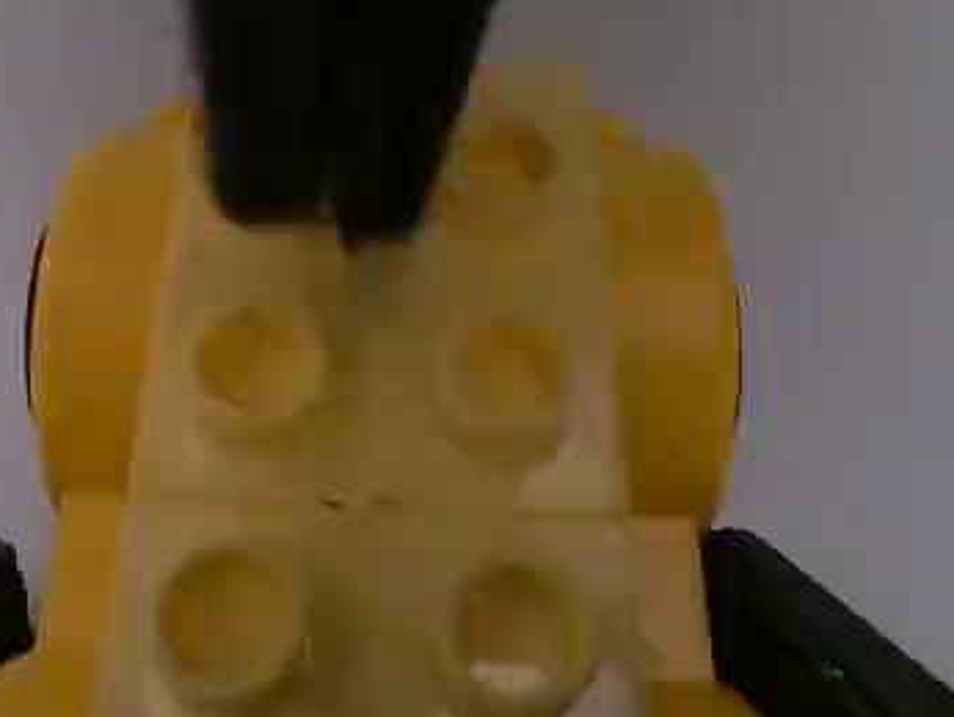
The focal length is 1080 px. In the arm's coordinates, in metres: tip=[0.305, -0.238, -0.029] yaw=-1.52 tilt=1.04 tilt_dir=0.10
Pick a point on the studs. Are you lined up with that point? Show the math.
Studs: at (516, 379)
Where the gripper would land, going straight down: (365, 597)
Error right in the picture ~ 0.012 m
Error up in the picture ~ 0.004 m
Picture right, in the arm's axes = (cos(yaw), sin(yaw)) = (cos(-1.52), sin(-1.52)) = (0.051, -0.999)
Picture up, in the arm's axes = (-sin(yaw), cos(yaw)) = (0.999, 0.051)
Move = error right * picture right + error up * picture up = 0.012 * (0.051, -0.999) + 0.004 * (0.999, 0.051) = (0.005, -0.012) m
Goal = tip + move = (0.305, -0.238) + (0.005, -0.012) = (0.310, -0.250) m
Distance to move = sqrt(0.005**2 + (-0.012)**2) = 0.013 m
Lined up (within 0.02 m)? 0.013 < 0.02, so yes
